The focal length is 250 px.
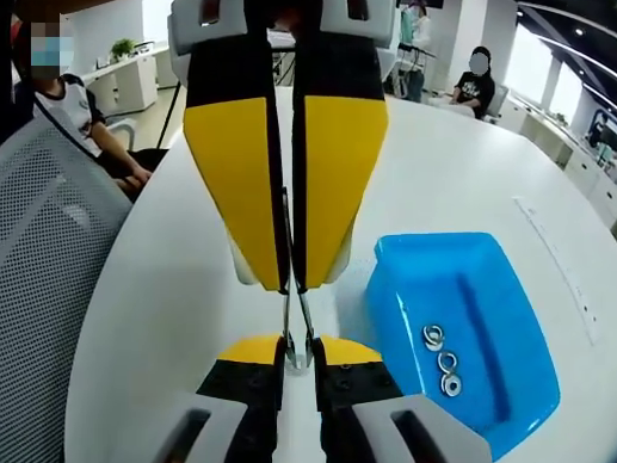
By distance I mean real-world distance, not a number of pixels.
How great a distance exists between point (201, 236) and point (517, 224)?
0.42m

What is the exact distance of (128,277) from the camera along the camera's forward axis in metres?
0.18

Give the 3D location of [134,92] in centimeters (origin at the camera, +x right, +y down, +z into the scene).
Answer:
(-211.6, -167.7, 217.7)

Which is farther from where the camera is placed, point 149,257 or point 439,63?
point 439,63

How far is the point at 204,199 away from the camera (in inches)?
10.16

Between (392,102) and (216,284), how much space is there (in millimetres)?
640

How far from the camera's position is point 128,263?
0.619 feet

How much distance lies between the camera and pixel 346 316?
0.18 m

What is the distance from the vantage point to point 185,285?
18.4 centimetres

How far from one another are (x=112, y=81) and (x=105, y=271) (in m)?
3.60

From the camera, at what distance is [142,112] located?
91.40 inches

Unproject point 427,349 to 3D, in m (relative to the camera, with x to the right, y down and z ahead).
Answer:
(0.091, 0.090, 0.162)

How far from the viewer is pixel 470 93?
1498 mm

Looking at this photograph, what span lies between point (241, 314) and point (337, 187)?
0.484 feet

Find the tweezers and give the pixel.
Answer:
(308, 316)

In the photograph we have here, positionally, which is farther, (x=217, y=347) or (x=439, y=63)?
(x=439, y=63)

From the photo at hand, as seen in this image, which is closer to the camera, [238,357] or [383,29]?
[383,29]

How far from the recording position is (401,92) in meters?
2.04
